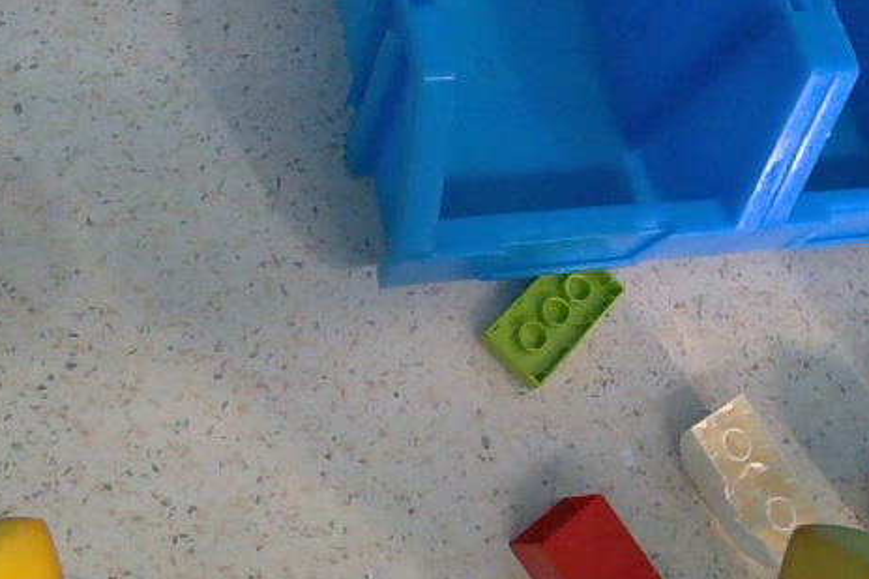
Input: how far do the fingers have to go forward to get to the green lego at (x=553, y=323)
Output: Looks like 203 mm.
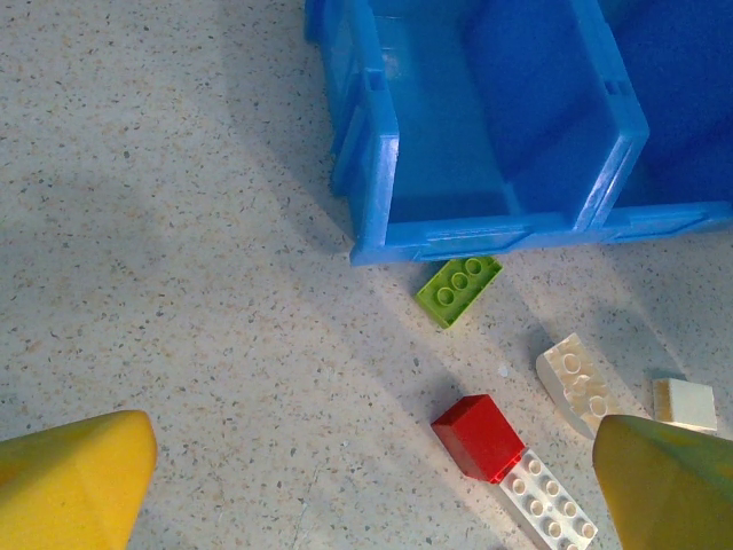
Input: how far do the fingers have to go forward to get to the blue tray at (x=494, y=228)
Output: Looks like 192 mm.
